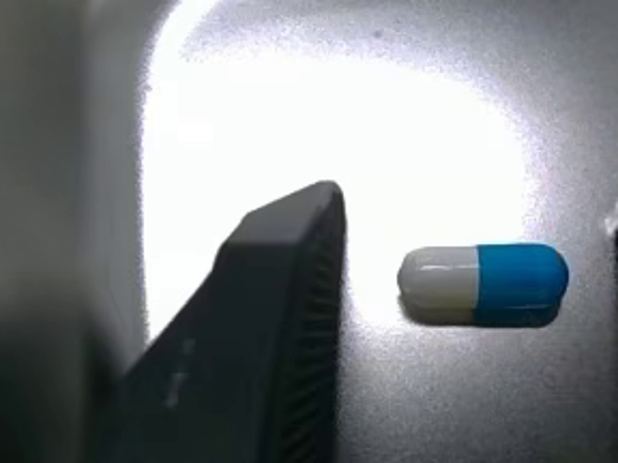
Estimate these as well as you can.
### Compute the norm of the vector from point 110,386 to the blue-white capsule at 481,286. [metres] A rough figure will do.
0.04m

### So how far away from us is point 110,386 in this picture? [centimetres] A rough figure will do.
10cm

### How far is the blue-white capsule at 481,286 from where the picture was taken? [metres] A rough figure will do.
0.10m

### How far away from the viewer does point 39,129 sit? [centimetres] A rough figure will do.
10cm

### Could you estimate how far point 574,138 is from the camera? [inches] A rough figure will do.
4in

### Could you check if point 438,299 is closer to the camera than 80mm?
no

